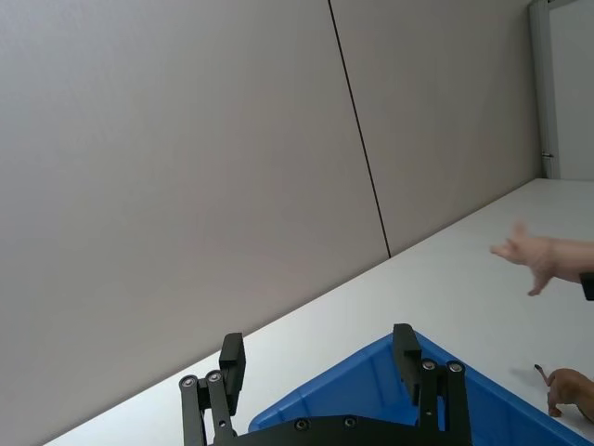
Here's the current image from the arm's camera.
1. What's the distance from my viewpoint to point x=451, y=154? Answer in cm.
68.2cm.
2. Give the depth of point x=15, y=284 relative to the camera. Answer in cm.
41.5cm.
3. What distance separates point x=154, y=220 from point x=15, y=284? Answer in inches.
6.6in.
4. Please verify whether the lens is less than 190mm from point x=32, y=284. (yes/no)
No.
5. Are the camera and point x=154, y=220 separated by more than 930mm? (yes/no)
No.
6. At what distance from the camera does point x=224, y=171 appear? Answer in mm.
509mm.
